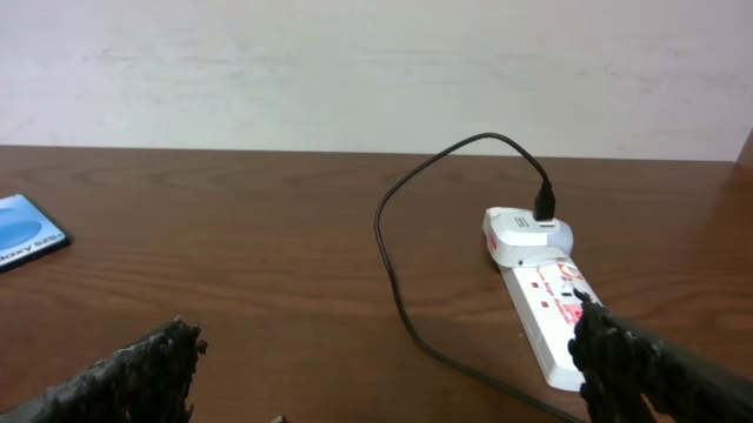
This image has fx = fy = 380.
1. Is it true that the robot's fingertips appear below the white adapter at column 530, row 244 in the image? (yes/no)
yes
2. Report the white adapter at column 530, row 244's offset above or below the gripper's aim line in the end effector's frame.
down by 9.3 cm
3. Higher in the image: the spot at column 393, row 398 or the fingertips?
the fingertips
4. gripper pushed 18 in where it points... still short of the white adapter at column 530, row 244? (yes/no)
no
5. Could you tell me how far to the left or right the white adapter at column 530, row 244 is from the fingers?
right by 13.4 cm
